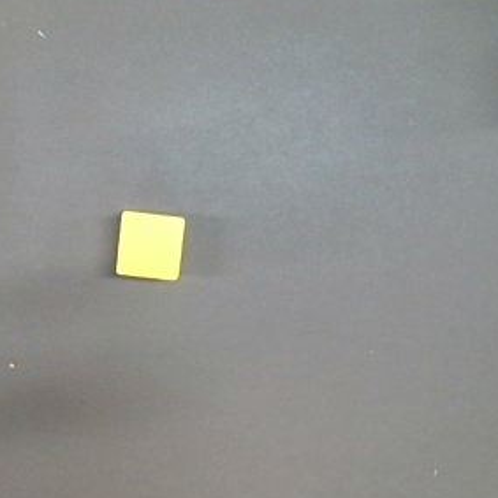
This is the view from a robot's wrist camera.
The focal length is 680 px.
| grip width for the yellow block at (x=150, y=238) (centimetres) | 4.9 |
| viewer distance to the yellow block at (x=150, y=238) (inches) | 20.8 |
